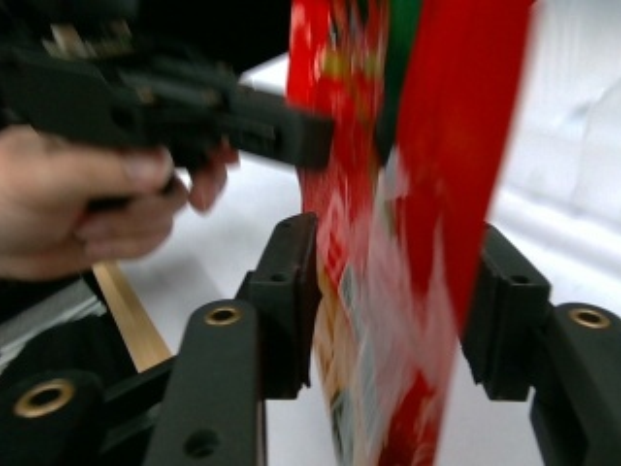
Give me the range from the camera to the surface at (37, 90). (Unit: centimetres) A rough figure will do.
16
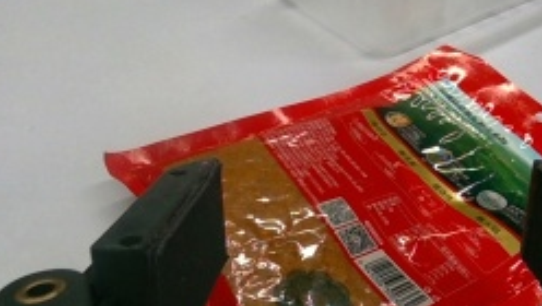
Give me the range from the camera to the surface at (501, 92). (Unit: centimetres) A rough figure will do.
28
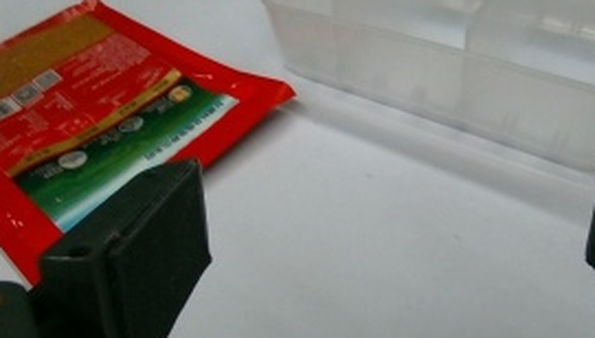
Give me the range from the camera to the surface at (492, 196). (Unit: centimetres) A rough figure will do.
21
